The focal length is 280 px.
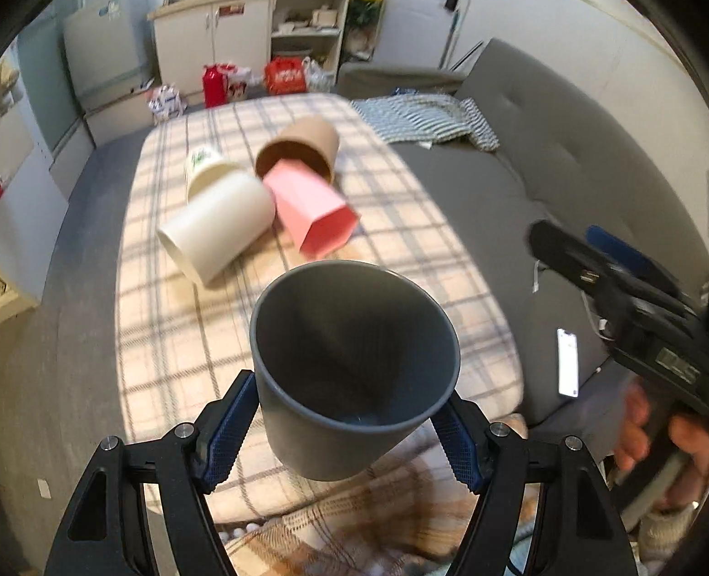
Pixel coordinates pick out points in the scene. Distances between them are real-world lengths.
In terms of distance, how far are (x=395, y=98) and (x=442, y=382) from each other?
108.2cm

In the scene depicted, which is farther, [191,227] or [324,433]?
[191,227]

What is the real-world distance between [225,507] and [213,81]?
66.68 inches

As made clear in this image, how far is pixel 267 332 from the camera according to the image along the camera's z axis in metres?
0.10

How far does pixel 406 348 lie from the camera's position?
0.12 m

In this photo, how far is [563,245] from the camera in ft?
0.31

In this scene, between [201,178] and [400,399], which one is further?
[201,178]

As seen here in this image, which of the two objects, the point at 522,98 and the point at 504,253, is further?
the point at 522,98

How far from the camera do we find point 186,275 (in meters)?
0.24

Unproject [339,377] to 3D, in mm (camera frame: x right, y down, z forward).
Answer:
(-8, 51, 152)

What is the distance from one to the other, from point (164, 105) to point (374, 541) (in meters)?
1.99

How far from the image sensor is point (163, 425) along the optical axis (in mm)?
173

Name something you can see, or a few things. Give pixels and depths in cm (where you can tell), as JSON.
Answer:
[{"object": "dark grey cup", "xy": [351, 368], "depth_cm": 14.7}, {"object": "phone", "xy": [568, 362], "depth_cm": 49.3}, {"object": "printed white cup", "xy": [203, 165], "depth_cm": 23.4}, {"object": "pink faceted cup", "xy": [315, 213], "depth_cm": 23.1}, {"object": "brown cup", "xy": [301, 148]}, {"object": "plaid-covered table", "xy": [396, 244], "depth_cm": 30.7}]

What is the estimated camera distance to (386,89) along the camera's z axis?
91.4 centimetres

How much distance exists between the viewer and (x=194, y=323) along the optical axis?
0.22 metres

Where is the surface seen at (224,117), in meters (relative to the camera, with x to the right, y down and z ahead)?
(-0.230, -0.314, 0.397)

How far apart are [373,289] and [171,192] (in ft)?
1.07

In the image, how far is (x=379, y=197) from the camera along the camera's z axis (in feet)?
1.12
